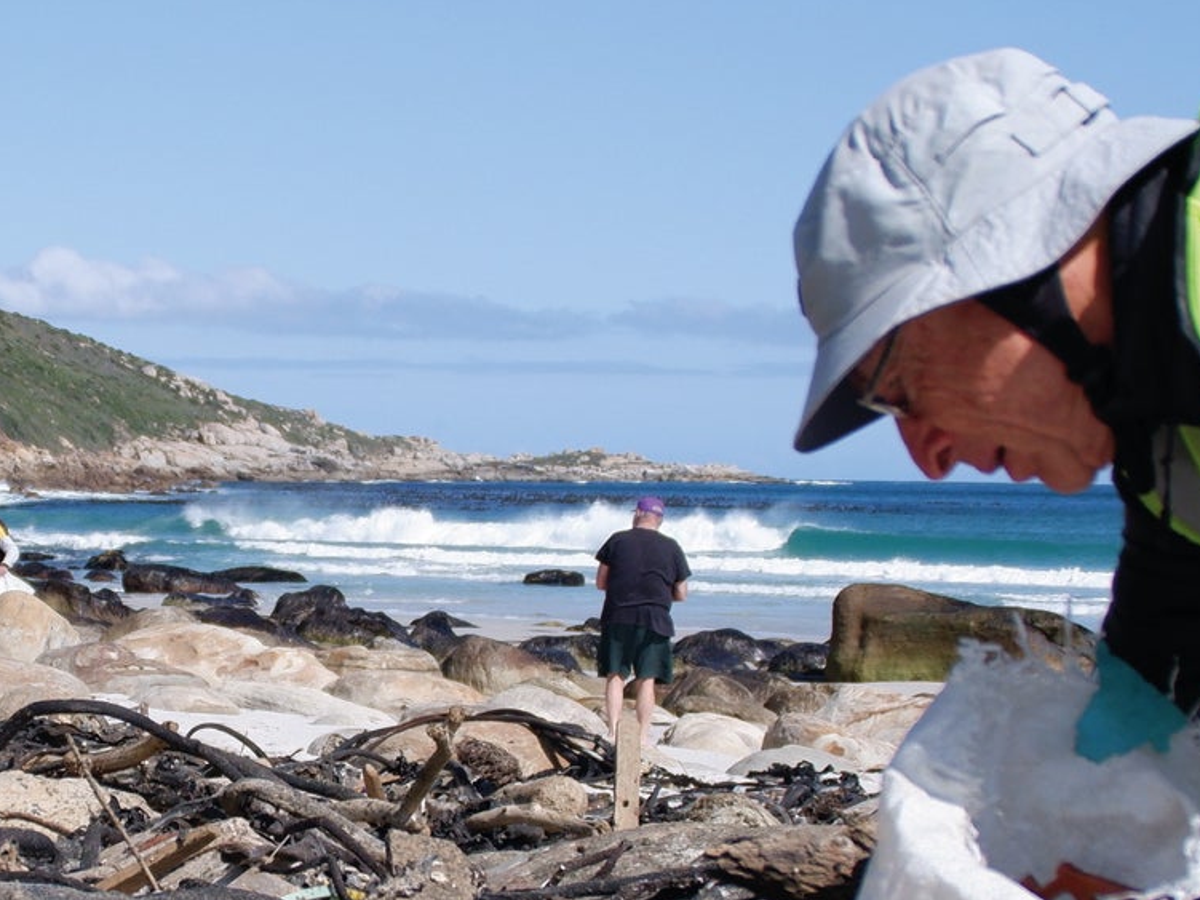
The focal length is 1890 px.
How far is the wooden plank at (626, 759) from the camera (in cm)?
488.3
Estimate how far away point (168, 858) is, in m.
3.779
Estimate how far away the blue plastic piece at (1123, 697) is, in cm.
197.2
